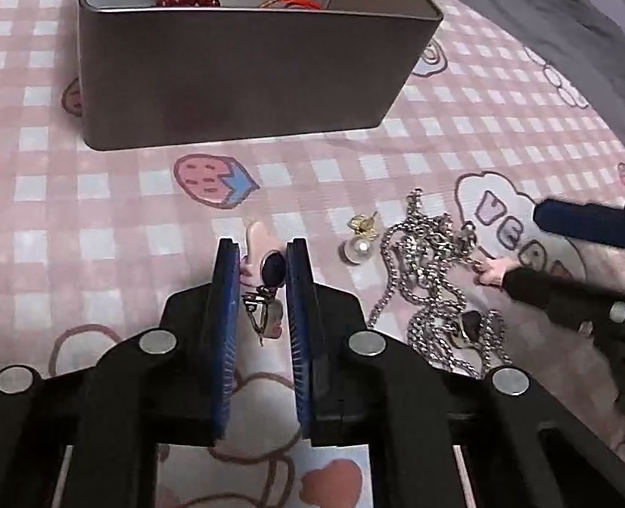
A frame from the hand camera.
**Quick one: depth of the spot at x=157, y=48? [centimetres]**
approximately 13.1 centimetres

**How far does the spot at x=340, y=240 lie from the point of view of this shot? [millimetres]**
approximately 185 millimetres

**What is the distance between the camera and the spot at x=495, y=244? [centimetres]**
approximately 21.2 centimetres

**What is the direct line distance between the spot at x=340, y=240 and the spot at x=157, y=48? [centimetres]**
approximately 9.9 centimetres

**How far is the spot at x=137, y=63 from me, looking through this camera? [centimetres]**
approximately 13.3 centimetres

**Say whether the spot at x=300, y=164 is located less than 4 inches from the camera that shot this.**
no

